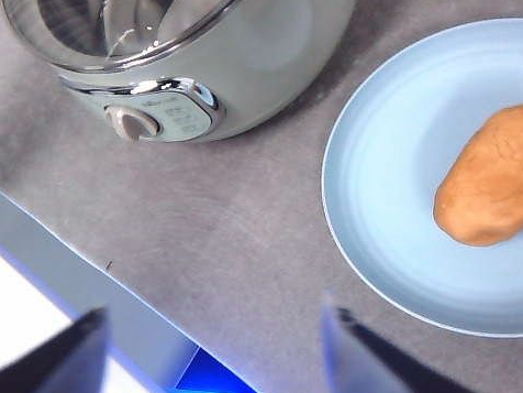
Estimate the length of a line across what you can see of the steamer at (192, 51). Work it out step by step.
Actual size ≈ 20.6 cm
Endpoints: (32, 51), (333, 51)
Size in the image = 333 − 32 = 301 px
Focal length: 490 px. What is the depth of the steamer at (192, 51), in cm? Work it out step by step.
Distance = focal length × actual size / size in the image = 490 × 20.6 / 301 = 33.5 cm
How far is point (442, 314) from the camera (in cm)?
30.4
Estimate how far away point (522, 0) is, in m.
0.339
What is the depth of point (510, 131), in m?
0.272
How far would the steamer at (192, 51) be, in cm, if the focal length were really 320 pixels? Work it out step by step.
Distance = focal length × actual size / size in the image = 320 × 20.6 / 301 = 21.9 cm
